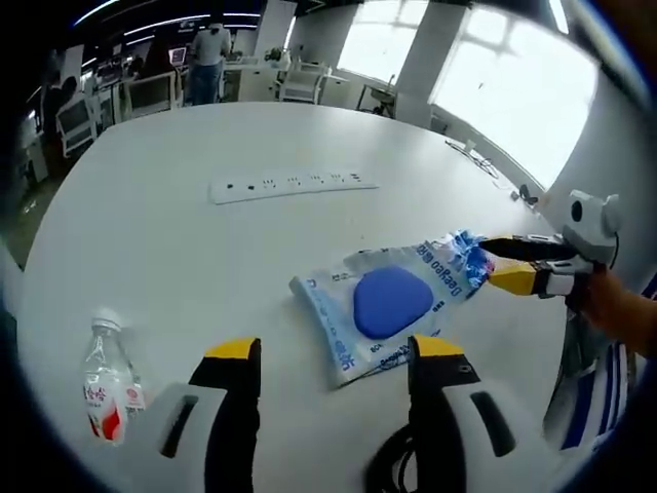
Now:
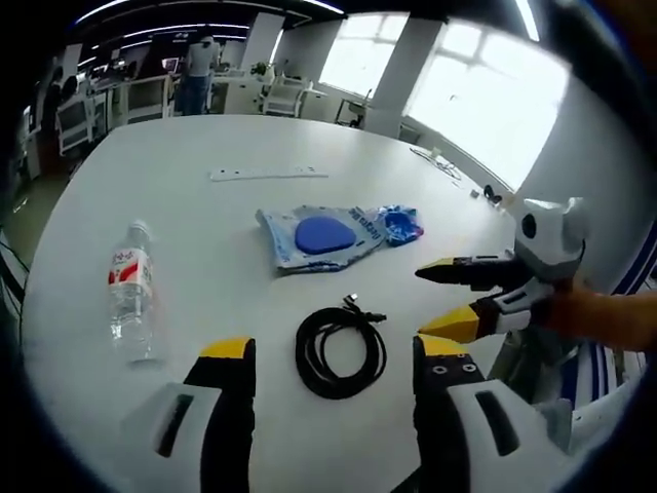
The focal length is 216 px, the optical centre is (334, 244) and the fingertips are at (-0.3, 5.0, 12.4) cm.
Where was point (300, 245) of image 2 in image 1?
[363, 328]
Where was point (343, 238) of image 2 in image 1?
[418, 301]
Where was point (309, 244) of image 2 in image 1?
[376, 325]
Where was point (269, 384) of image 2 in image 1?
out of view
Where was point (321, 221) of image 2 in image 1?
[388, 275]
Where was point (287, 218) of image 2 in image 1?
[340, 277]
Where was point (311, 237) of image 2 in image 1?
[378, 309]
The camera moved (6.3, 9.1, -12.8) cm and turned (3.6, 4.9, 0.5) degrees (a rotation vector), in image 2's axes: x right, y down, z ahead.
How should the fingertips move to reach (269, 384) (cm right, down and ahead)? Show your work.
In image 1: out of view, so can't triangulate
Depth by eye ≈ 17.7 cm
Right of the camera ≈ -6.5 cm
Down from the camera ≈ 14.1 cm
Offset = (right, down, depth) - fingertips = (-6.5, 14.1, 17.7) - (-0.3, 5.0, 12.4) = (-6.2, 9.1, 5.3) cm
Would closing now pinch that exact spot? no
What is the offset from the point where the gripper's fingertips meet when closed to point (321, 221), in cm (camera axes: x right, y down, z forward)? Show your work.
In image 1: (388, 275)
Lens distortion: small
Without the rotation = (388, 275) rotated by (-3.6, -4.9, -0.5) degrees = (370, 288)
Parallax in y = 288 - 221 = 67 px
Pixels from centre = 288 - 244 = 44 px
Depth = (focal length * move down - pixels from centre * move ahead) / parallax = (216 * 9.1 - 44 * (-12.8)) / 67 = (1965.6 - (-563.2)) / 67 = 2528.8 / 67 = 37.7 cm
Right of the camera = (x - centre x) * depth / focal length = (321 - 334) * 37.7 / 216 = -2.3 cm
Down from the camera = (y - centre y) * depth / focal length = (221 - 244) * 37.7 / 216 = -4.0 cm
Offset = (right, down, depth) - fingertips = (-2.3, -4.0, 37.7) - (-0.3, 5.0, 12.4) = (-2.0, -9.0, 25.3) cm
Would closing now pinch that exact spot? no
